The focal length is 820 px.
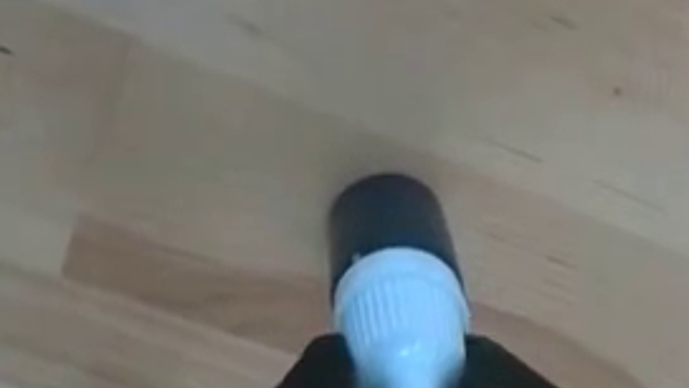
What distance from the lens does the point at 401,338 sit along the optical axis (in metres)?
0.097

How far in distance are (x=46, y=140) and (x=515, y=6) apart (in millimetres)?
72

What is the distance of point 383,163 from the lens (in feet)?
0.424

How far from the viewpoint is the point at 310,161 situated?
0.423 ft

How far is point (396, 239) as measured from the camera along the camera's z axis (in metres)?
0.110

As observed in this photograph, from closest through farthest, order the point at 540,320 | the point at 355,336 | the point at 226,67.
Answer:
1. the point at 355,336
2. the point at 226,67
3. the point at 540,320

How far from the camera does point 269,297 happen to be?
139 millimetres

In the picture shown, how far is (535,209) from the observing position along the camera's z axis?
0.133 m

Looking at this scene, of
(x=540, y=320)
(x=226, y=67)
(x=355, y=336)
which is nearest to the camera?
(x=355, y=336)

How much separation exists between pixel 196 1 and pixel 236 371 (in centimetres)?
6.5

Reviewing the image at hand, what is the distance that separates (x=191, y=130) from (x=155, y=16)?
1.8 centimetres

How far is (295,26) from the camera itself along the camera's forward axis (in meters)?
0.120

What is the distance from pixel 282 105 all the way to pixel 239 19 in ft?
0.046

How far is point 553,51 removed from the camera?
122 mm

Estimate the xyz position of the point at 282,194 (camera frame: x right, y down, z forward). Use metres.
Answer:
(-0.010, 0.000, 0.131)

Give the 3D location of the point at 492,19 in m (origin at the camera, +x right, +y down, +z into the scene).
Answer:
(0.021, -0.025, 0.120)

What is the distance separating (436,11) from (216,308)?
0.199 ft

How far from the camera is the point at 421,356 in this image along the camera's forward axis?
0.096 metres

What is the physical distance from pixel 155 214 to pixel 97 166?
0.012 meters

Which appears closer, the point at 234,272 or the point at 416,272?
the point at 416,272

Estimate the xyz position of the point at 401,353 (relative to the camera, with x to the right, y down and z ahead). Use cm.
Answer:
(0.7, 1.9, 9.6)

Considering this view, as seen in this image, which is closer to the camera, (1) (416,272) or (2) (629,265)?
(1) (416,272)
